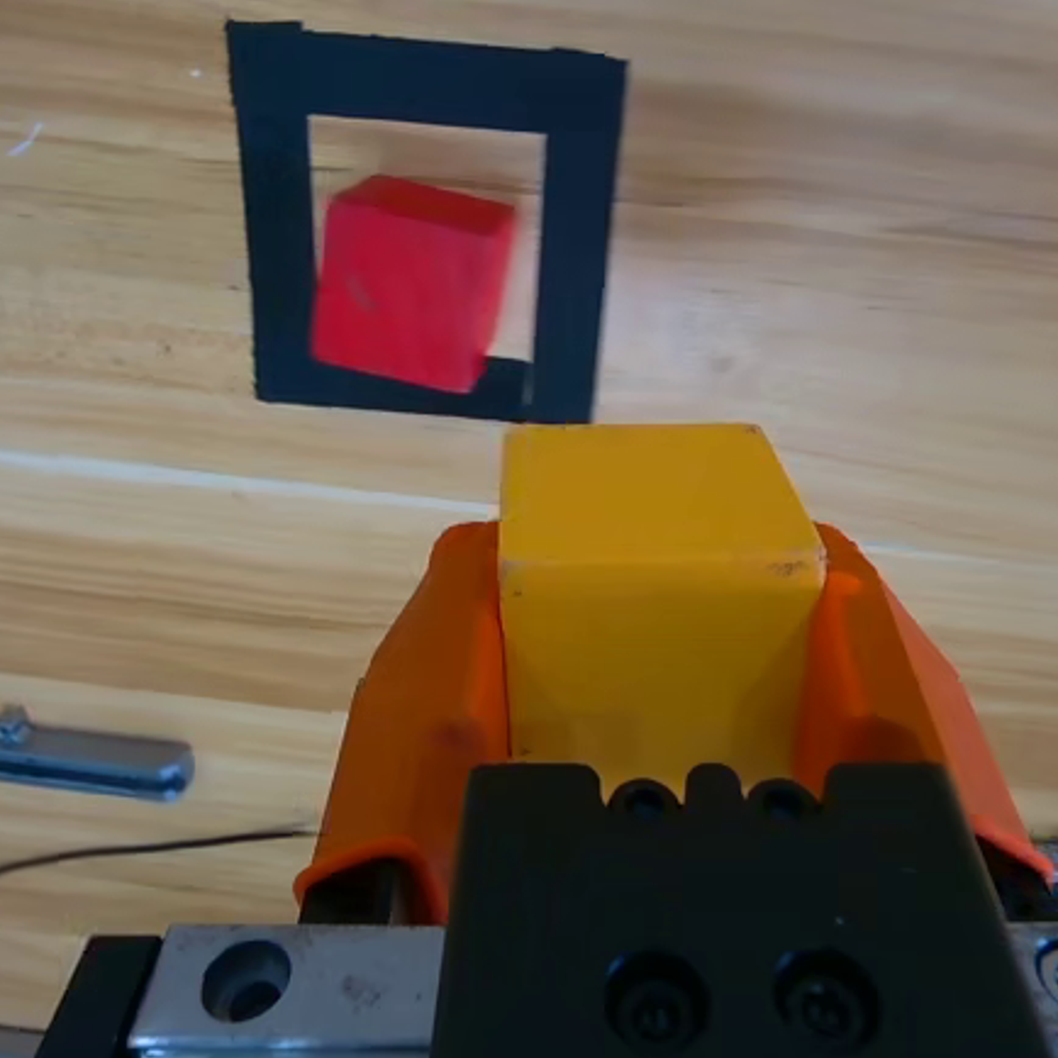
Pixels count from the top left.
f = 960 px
In a horizontally flipped copy of this image, which side of the yellow cube at [652, 593] would the black tape square be on, left or right?
(a) left (b) right

(b)

If the black tape square is going to bump into the yellow cube at [652, 593] by moving sideways, it has to move which way in the picture, right or left?
(a) right (b) left

(a)

If something moved straight from the lens to each object at the same pace, which trip, to the yellow cube at [652, 593] or the red cube at [410, 284], would be slower?
(a) the red cube (b) the yellow cube

(a)

Assuming identical actual sizes, which would cover fewer pixels: the black tape square or the yellow cube at [652, 593]?
(a) the black tape square (b) the yellow cube

(a)

Cropping slivers off the image's upper edge, which object is lost sooner, the yellow cube at [652, 593] or the red cube at [410, 284]?
(a) the red cube (b) the yellow cube

(a)

